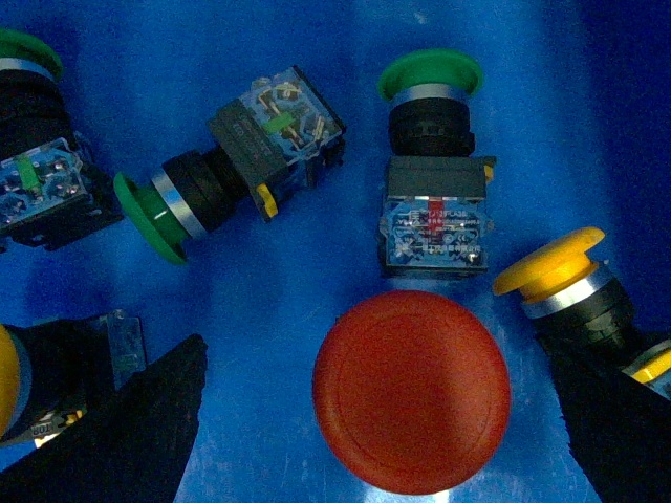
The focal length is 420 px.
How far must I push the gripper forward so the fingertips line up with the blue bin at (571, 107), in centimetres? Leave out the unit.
10.4
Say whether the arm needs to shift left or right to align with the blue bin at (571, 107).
right
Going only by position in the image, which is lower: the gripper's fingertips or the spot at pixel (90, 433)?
The spot at pixel (90, 433).
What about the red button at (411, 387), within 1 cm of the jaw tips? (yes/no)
No.
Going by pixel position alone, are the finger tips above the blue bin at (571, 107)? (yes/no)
No.
